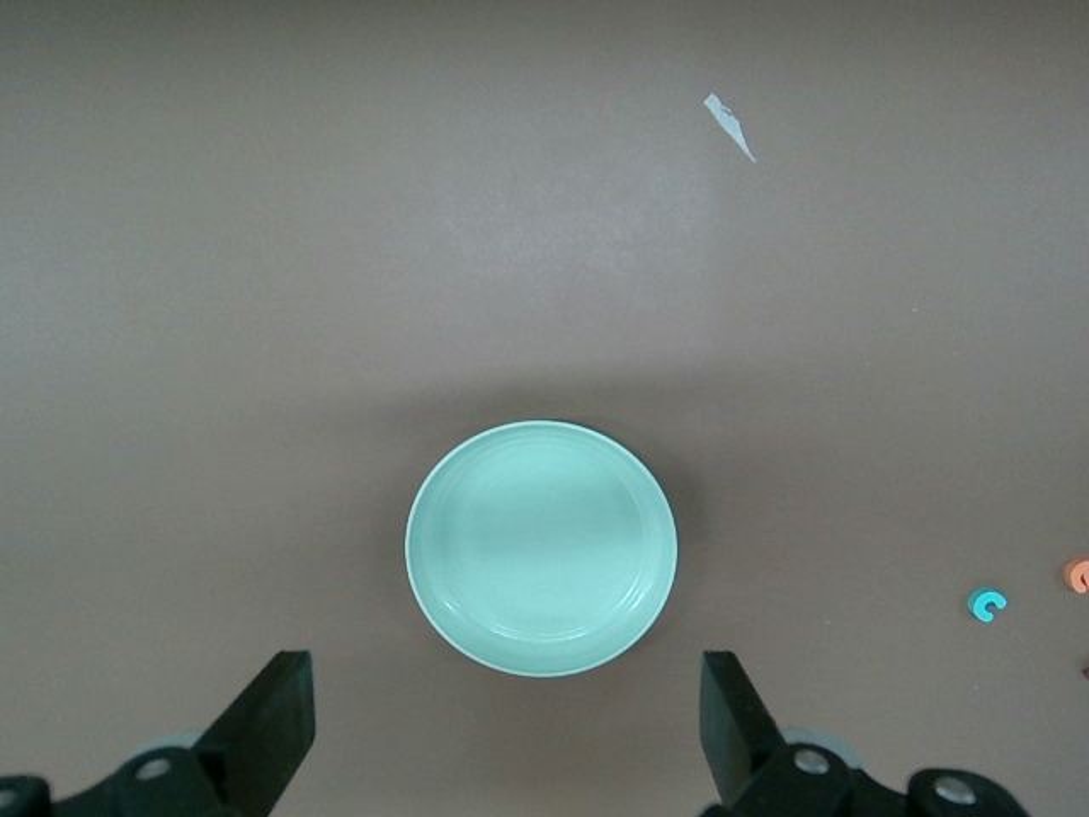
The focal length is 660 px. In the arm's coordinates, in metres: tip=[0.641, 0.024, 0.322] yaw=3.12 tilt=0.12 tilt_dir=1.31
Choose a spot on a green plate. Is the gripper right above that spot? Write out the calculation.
Green plate: at (541, 537)
Going straight down, the gripper lands at: (548, 411)
Offset right in the image ≈ -0.007 m
Offset up in the image ≈ -0.094 m
Image right, in the arm's axes = (cos(yaw), sin(yaw)) = (cos(3.12), sin(3.12)) = (-1.000, 0.022)
Image up, in the arm's axes = (-sin(yaw), cos(yaw)) = (-0.022, -1.000)
Move = offset right · image right + offset up · image up = -0.007 · (-1.000, 0.022) + (-0.094) · (-0.022, -1.000) = (0.009, 0.094) m
New position = tip + move = (0.641, 0.024) + (0.009, 0.094) = (0.650, 0.118) m
Length of the move = √(0.009² + 0.094²) = 0.094 m
Lined up (within 0.02 m)? 0.094 ≥ 0.02, so no
